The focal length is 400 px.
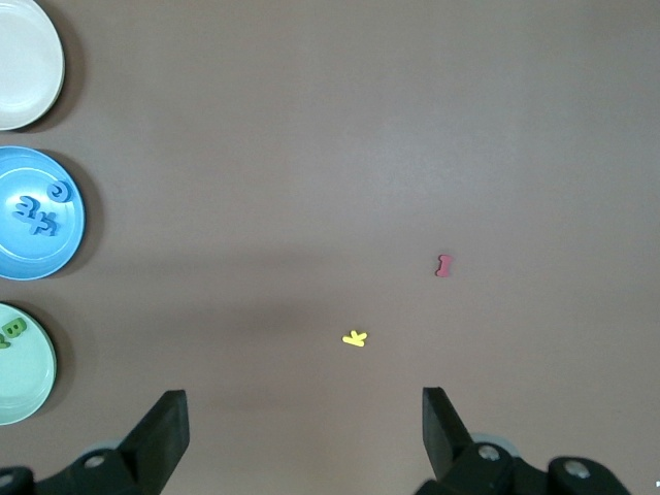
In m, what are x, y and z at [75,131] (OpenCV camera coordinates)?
(-0.383, -0.176, 0.591)

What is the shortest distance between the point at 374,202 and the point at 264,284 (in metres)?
0.207

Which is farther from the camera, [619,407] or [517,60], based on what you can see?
[619,407]

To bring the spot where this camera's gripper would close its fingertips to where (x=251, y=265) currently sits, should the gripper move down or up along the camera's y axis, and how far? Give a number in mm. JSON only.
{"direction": "up", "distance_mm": 35}

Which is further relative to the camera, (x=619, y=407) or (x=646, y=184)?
(x=619, y=407)

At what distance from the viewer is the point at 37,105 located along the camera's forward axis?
58.3 centimetres

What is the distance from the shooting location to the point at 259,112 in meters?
0.580

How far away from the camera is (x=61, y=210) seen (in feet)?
1.963

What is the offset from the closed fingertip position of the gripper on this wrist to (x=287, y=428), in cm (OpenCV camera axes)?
(-6.1, 22.8, 47.3)

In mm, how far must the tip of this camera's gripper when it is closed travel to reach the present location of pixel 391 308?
457

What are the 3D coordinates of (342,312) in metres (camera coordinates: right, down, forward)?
(0.016, 0.098, 0.612)

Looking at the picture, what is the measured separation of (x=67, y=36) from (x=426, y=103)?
1.739ft

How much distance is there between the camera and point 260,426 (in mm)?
637

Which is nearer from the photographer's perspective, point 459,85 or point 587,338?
point 459,85

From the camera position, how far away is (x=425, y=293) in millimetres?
604

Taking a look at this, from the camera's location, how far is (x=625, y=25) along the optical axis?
1.810ft

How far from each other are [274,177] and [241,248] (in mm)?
117

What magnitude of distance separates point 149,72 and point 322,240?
35.3 centimetres

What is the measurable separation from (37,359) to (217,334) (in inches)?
11.29

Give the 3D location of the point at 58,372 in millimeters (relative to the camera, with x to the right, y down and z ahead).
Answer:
(-442, 199, 637)

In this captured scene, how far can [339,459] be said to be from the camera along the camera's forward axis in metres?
0.640

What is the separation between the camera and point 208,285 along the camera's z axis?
2.009 ft

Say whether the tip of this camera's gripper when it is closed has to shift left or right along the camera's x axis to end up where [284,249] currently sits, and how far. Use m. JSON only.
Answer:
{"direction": "left", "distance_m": 0.062}

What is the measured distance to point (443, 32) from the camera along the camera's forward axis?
0.560 meters

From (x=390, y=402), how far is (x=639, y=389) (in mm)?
386
